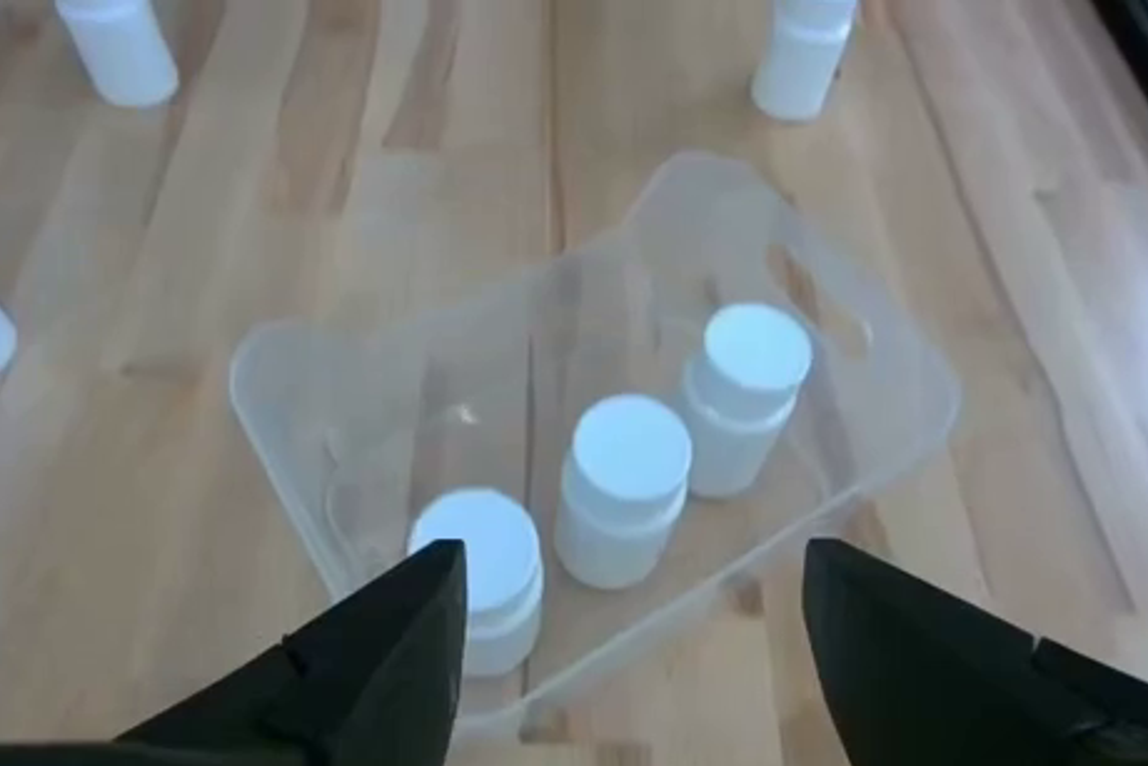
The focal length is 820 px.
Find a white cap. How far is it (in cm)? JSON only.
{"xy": [749, 370], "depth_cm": 26.6}
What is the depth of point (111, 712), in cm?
26.6
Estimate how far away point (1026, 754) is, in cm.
6.4
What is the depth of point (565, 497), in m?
0.267
